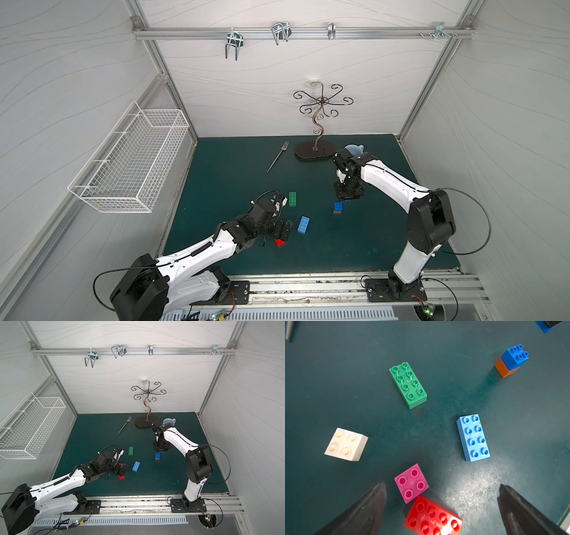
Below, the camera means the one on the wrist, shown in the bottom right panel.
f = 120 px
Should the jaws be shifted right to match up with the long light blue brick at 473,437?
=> Yes.
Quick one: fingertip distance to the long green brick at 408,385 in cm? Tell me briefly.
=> The long green brick at 408,385 is 14.2 cm away.
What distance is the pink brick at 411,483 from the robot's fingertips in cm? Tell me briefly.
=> 6.4 cm in a straight line.
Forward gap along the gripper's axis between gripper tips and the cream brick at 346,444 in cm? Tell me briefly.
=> Looks like 5.8 cm.
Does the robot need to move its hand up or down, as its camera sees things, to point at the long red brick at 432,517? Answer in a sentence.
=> Go down to aim at the long red brick at 432,517.
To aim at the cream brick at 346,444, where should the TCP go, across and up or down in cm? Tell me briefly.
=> The move is 11.7 cm left and 0.3 cm up.
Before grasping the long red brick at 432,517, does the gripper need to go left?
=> Yes.
